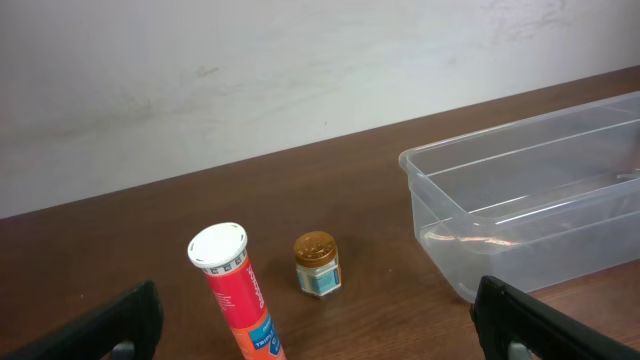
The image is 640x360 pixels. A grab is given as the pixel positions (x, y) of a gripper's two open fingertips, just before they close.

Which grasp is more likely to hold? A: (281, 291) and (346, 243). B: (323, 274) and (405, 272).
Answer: A

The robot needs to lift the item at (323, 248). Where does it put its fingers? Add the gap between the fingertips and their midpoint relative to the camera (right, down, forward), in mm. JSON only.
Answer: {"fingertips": [[286, 276], [349, 260]], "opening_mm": 62, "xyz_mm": [-2, 83, 308]}

